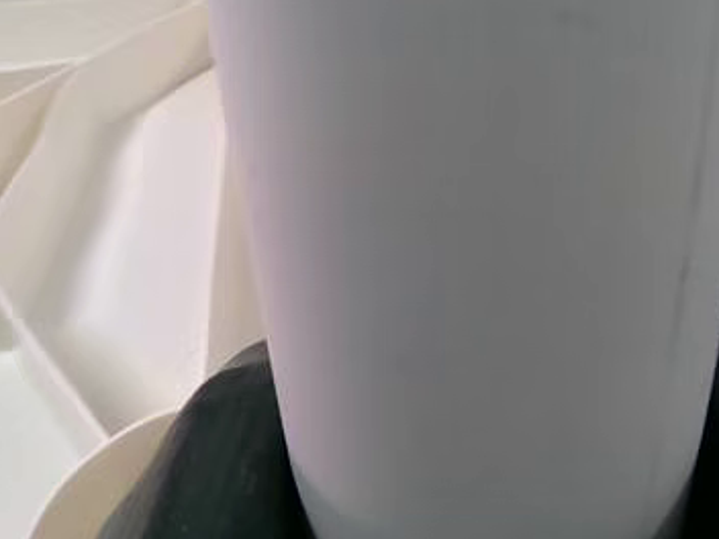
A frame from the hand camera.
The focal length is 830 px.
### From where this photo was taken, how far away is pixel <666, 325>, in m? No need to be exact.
0.05

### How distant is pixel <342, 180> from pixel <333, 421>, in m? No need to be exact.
0.02

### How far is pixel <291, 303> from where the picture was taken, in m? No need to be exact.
0.06

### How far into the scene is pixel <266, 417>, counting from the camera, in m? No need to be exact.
0.07

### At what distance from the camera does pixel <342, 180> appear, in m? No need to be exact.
0.05

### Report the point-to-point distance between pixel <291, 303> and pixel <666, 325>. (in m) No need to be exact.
0.03

